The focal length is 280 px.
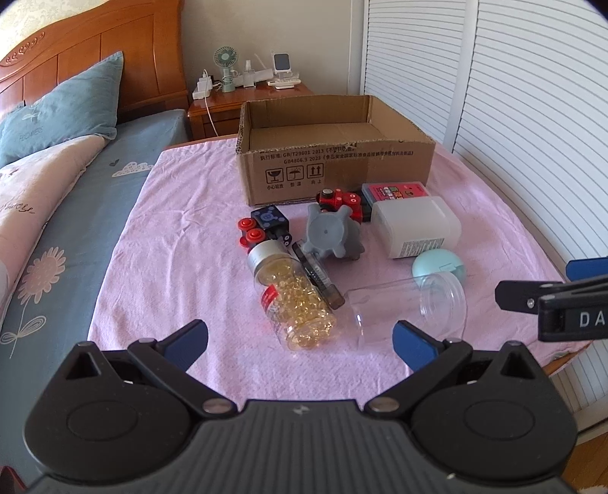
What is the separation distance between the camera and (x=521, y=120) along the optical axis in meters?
0.42

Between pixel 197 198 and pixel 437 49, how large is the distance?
843 millimetres

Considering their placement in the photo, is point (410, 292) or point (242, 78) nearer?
point (410, 292)

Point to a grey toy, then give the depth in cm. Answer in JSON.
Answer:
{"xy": [333, 235], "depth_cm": 22.8}

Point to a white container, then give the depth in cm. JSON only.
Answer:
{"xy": [416, 226], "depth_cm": 26.5}

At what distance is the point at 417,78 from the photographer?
2.607ft

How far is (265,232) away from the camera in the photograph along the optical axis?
0.936 ft

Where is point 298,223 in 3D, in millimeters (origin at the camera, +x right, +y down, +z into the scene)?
(-2, -38, 329)

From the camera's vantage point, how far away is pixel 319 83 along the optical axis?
1.25 m

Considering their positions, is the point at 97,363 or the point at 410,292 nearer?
the point at 97,363

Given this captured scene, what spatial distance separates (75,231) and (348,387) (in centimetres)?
60.6

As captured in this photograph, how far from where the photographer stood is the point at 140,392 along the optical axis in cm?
5.8

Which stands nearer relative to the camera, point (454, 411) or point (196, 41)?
point (454, 411)

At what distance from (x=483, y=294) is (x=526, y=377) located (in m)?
0.22

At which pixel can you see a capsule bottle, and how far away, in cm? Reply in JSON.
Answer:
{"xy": [293, 300], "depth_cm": 21.1}

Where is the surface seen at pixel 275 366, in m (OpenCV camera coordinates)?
(-0.019, 0.088, 0.212)

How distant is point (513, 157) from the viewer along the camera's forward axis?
0.48 metres

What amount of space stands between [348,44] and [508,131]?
103.1cm

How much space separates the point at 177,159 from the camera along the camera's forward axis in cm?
46.7

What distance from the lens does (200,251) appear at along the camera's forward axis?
11.96 inches

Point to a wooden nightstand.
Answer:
(247,98)

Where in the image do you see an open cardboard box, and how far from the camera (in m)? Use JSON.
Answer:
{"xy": [334, 171], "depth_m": 0.331}

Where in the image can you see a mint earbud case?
(439, 268)
